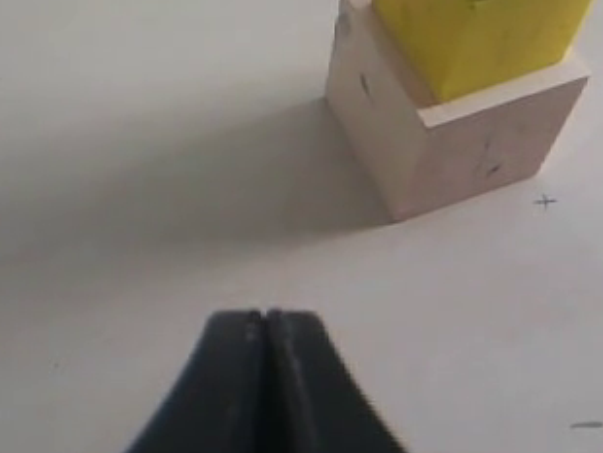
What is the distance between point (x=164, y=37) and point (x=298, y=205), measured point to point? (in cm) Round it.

It's about 12 cm.

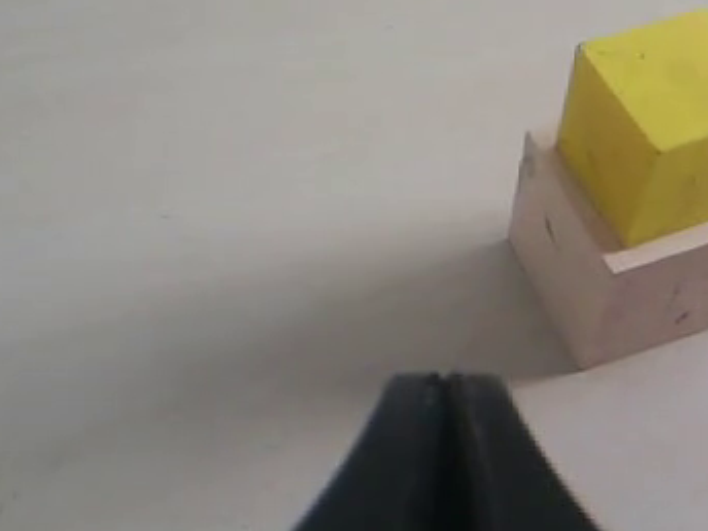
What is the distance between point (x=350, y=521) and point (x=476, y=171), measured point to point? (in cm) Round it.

It's about 44 cm.

